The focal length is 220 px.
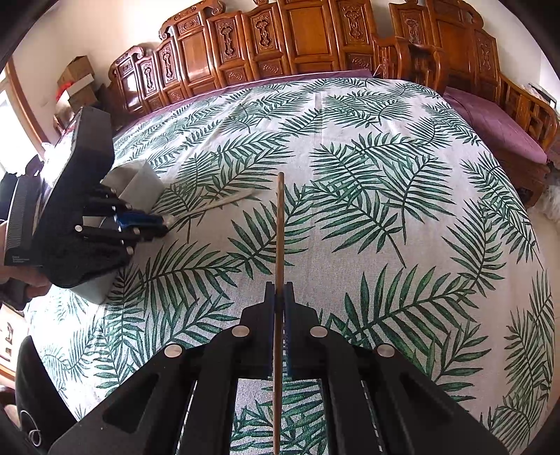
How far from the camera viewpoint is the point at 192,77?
1.03 meters

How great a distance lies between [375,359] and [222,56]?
1.43 meters

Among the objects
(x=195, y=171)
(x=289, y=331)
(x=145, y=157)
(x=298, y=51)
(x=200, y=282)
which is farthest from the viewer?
(x=298, y=51)

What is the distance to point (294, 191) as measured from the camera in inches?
8.67

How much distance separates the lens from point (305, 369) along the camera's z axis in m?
0.07

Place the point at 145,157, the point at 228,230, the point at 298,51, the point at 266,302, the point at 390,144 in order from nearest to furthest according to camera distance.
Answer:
the point at 266,302 < the point at 228,230 < the point at 390,144 < the point at 145,157 < the point at 298,51

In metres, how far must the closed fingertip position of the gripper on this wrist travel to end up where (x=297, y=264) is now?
0.05

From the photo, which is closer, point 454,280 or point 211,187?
point 454,280

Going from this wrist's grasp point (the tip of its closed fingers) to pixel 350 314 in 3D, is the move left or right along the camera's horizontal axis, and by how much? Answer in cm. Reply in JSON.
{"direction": "right", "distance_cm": 5.0}

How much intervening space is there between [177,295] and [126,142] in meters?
0.66

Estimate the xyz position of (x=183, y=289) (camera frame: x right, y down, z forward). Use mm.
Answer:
(-87, 49, 180)

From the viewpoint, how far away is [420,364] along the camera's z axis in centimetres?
10.4

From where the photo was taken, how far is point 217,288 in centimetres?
17.4

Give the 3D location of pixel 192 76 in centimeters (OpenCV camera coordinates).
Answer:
(-55.6, -102.9, 102.4)

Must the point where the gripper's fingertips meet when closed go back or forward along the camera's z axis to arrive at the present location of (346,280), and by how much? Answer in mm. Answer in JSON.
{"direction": "forward", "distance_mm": 26}

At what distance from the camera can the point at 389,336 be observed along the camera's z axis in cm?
12.4

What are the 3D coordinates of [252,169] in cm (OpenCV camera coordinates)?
(-3.2, -8.4, 26.0)

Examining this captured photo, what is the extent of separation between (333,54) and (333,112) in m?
0.88

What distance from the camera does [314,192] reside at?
214mm

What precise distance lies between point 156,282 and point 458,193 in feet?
1.11

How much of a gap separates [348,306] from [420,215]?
0.11 meters

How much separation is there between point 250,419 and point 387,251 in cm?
16.6

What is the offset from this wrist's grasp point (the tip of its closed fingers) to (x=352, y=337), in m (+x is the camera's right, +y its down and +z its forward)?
(0.050, 0.033, 0.001)

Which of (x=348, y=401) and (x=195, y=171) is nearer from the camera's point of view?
(x=348, y=401)

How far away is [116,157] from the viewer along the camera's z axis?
48.8cm

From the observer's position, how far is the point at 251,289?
168 millimetres

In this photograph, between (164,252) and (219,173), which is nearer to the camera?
(164,252)
